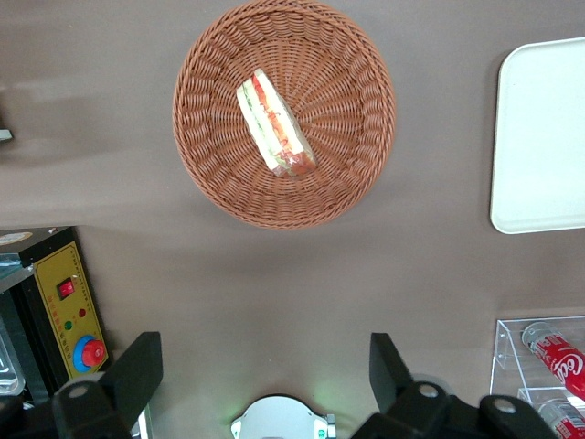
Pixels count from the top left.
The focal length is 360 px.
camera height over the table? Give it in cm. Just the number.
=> 53.5
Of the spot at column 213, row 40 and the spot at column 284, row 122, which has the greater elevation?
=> spot at column 284, row 122
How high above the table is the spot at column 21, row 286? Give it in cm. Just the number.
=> 13.2
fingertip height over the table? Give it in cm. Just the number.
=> 39.7
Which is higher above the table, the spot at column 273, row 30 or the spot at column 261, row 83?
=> spot at column 261, row 83
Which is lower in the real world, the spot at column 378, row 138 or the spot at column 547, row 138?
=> spot at column 547, row 138
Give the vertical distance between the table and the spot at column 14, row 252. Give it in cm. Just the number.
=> 11.9
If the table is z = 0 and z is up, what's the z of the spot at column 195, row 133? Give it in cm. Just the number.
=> 3.5
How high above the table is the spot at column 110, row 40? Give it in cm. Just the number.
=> 0.0
